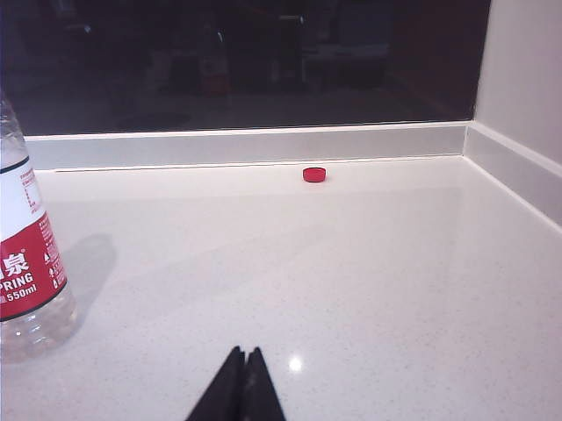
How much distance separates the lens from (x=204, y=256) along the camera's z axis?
0.382 metres

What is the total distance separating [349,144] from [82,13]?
16.78 inches

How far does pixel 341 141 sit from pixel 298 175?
97mm

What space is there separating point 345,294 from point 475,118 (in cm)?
44.4

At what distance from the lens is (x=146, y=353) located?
269 millimetres

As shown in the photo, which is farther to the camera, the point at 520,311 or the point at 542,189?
the point at 542,189

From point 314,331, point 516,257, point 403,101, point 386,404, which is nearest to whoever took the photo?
point 386,404

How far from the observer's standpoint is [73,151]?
0.627m

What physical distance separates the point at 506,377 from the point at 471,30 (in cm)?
50.2

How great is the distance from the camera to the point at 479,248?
0.381 m

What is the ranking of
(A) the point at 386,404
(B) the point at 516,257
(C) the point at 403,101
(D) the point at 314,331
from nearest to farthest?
(A) the point at 386,404
(D) the point at 314,331
(B) the point at 516,257
(C) the point at 403,101

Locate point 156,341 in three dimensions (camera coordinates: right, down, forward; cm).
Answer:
(-9.0, 9.2, 27.8)

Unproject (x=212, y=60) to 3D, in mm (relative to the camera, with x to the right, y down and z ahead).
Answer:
(-107, -219, 586)

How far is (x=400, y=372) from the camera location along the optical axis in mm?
248

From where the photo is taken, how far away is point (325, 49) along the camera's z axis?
0.580 m

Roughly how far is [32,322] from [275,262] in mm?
190

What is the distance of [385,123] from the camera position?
62.8cm

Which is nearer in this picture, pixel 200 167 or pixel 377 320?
pixel 377 320

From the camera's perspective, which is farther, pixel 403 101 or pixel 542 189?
pixel 403 101

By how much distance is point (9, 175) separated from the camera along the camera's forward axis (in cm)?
22.9

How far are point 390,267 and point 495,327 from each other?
0.316 ft

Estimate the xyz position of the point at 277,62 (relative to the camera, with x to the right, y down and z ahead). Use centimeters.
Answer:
(-1.3, -21.5, 58.8)

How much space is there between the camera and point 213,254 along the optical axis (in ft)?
1.262
